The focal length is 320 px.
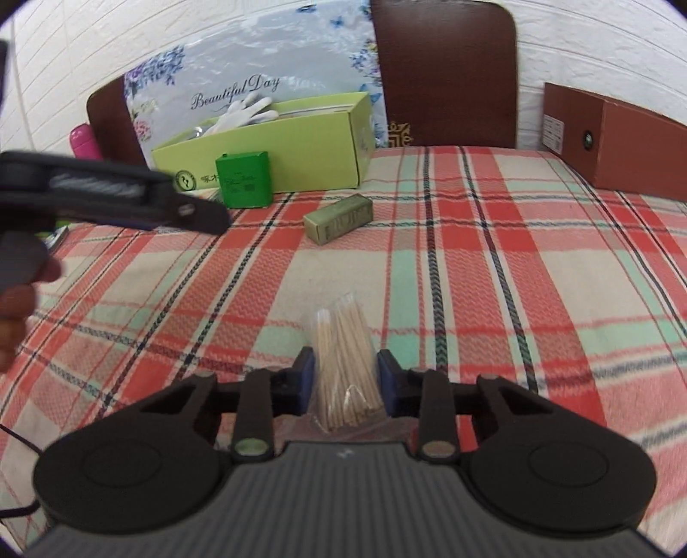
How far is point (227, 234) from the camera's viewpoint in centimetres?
30.5

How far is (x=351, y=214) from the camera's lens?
27.2 cm

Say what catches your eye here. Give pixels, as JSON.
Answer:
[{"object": "pink bottle", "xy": [84, 140]}]

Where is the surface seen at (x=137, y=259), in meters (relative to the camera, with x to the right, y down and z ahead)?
(-0.232, -0.020, 0.303)

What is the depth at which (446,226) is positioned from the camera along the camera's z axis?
0.860 feet

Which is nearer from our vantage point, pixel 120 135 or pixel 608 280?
pixel 608 280

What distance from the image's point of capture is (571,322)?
16.5 cm

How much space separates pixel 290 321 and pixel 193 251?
153 mm

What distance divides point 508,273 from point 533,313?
0.137 ft

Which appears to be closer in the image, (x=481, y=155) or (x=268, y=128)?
(x=268, y=128)

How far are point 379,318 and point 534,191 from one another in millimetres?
241

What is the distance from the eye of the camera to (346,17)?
13.57 inches

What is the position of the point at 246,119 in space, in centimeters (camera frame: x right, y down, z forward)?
(-13.7, -22.1, 39.5)

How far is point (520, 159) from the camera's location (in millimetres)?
356

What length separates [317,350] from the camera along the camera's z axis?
0.14m

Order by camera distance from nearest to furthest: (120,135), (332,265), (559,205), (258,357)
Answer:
(258,357) < (332,265) < (559,205) < (120,135)

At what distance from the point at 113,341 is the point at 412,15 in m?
0.52

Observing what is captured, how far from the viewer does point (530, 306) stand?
0.18 meters
